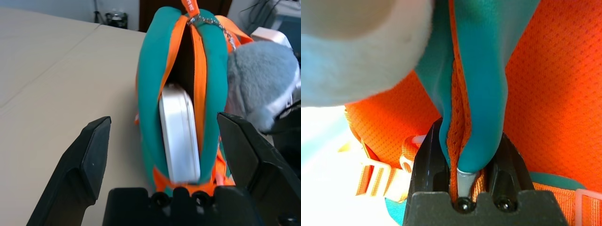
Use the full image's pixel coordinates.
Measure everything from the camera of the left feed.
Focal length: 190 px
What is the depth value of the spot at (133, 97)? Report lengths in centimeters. Close to 45.6 cm.
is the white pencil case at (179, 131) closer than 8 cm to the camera nope
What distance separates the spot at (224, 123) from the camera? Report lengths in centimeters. Looks like 11.0 cm.
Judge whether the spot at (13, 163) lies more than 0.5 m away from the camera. nope
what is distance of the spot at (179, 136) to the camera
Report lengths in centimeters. I'd estimate 16.4 cm.
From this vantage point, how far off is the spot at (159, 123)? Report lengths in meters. It's about 0.175 m away.
